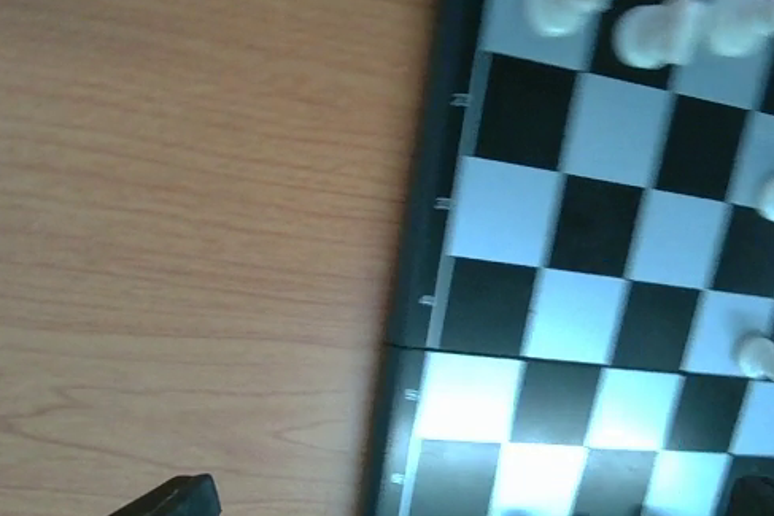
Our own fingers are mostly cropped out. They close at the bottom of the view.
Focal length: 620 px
Q: Left or right of the gripper: the white pawn near (758, 358)? Answer in a sentence.
A: For alignment with the white pawn near (758, 358), the direction of travel is right.
Q: If the jaws kept going straight ahead, would they pass within 2cm of the board near (590, 254)?
A: no
Q: Depth reading at the white pawn near (758, 358)? Answer in a sentence.
A: The depth of the white pawn near (758, 358) is 23.1cm.
Q: The board near (590, 254) is how far from the camera? Answer in a sentence.
A: Looking through the camera, the board near (590, 254) is about 20.9cm away.
